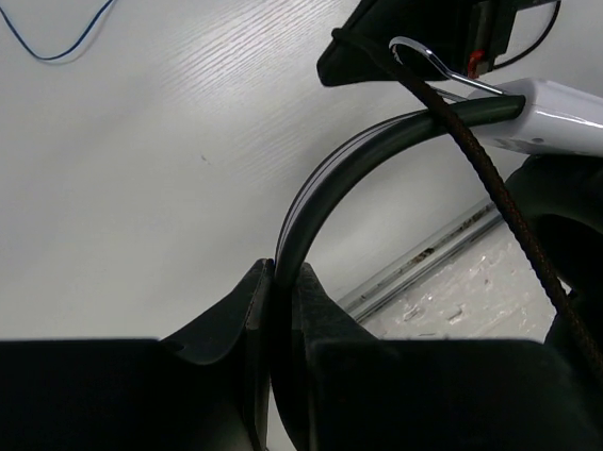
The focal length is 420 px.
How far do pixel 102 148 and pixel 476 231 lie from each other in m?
0.375

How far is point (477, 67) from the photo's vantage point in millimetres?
234

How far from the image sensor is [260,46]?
38.8 centimetres

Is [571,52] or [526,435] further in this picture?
[571,52]

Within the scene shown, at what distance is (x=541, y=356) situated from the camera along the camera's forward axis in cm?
3.4

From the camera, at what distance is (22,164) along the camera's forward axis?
0.364 metres

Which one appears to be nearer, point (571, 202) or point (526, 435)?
point (526, 435)

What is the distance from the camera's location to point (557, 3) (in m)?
0.427

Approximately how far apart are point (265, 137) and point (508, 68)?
262 millimetres

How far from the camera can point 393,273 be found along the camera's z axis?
16.71 inches

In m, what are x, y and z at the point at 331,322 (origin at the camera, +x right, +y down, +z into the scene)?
(0.006, 0.021, 0.089)

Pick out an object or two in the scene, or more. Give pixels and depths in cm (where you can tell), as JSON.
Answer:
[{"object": "thin dark braided cable", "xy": [490, 180]}, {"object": "black-and-white headband", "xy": [353, 169], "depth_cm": 11.5}]

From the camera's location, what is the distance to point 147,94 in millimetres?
376

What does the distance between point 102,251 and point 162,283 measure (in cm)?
6.1

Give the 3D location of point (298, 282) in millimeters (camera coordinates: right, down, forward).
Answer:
(-1, 16, 119)

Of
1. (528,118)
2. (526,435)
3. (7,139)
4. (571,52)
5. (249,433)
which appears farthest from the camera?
(571,52)

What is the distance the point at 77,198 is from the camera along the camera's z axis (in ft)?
1.224

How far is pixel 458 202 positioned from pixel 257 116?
222 mm
